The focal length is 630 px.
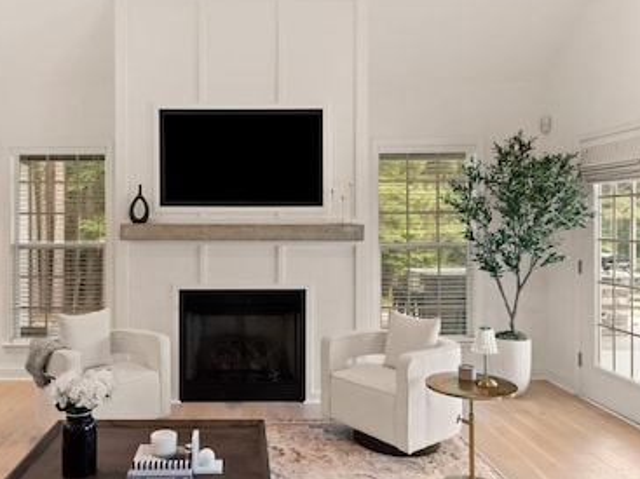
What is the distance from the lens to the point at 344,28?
15.8 feet

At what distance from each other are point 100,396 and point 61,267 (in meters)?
3.42

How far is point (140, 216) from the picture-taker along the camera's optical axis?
4585 millimetres

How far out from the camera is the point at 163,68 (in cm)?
465

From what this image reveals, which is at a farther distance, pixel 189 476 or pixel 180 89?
pixel 180 89

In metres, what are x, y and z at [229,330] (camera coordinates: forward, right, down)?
(4.81, -0.70, 0.69)

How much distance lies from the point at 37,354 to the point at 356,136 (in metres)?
2.73

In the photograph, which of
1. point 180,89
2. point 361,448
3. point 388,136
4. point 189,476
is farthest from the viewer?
point 388,136

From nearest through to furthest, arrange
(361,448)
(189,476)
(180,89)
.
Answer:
1. (189,476)
2. (361,448)
3. (180,89)

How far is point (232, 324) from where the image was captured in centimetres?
481

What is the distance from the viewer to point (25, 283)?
5337 millimetres

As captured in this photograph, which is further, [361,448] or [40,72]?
[40,72]

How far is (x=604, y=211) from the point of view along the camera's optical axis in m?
5.10

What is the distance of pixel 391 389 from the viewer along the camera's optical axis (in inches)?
146

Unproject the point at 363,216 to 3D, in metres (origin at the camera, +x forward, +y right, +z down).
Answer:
(4.82, 0.31, -0.17)

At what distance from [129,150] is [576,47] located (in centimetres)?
357

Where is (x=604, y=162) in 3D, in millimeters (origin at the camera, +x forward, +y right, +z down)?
(4859, 2013, -550)

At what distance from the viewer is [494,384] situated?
3280 mm

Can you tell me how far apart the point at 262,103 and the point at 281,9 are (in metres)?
0.71

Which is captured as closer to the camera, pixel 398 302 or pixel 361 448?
pixel 361 448

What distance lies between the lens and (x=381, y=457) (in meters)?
3.75

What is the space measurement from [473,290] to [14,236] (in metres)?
4.06

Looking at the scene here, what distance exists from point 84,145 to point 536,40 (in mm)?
3856
